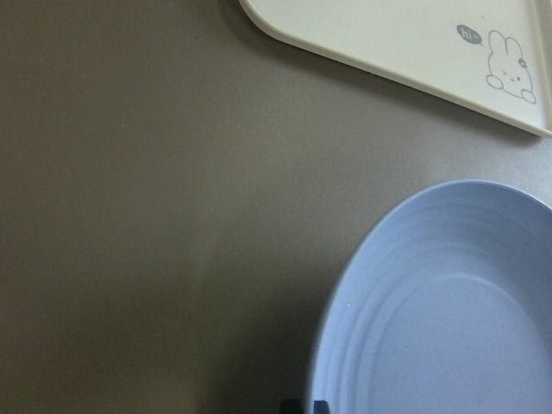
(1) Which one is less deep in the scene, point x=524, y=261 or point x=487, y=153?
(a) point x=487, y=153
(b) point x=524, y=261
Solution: b
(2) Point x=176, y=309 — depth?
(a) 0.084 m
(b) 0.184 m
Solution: b
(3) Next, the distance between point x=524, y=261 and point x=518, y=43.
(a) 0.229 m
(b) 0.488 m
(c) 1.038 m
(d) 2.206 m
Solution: a
